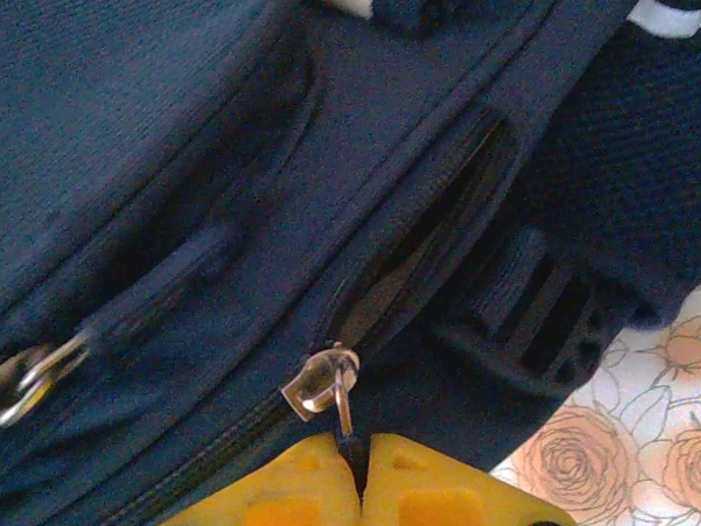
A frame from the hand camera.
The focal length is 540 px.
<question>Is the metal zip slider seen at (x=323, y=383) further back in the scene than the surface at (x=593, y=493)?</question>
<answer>No</answer>
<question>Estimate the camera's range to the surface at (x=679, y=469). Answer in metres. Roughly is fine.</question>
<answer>Depth: 0.17 m.</answer>
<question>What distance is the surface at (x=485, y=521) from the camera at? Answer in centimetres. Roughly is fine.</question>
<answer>It's roughly 7 cm from the lens.</answer>
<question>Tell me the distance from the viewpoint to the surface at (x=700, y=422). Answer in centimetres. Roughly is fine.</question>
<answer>That's 17 cm.</answer>
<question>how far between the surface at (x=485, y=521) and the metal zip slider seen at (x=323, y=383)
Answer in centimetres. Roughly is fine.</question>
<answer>~3 cm</answer>
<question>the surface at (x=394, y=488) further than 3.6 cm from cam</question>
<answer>Yes</answer>
